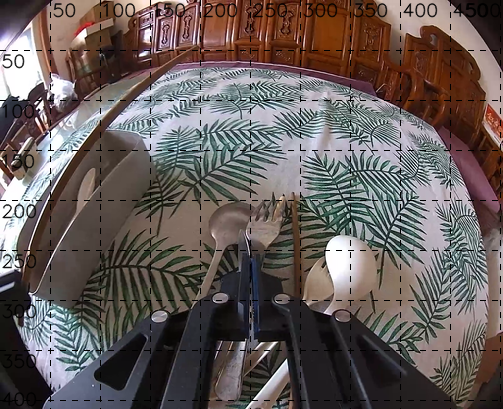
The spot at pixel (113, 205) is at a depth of 15.3 centimeters.
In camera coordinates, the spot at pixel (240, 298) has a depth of 8.1 centimeters.
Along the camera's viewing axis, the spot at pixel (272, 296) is 8.4 centimeters out.
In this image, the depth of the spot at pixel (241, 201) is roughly 18.5 centimeters.
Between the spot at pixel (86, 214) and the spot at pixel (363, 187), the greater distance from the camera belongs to the spot at pixel (363, 187).
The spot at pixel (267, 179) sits 20.0 centimeters from the camera.
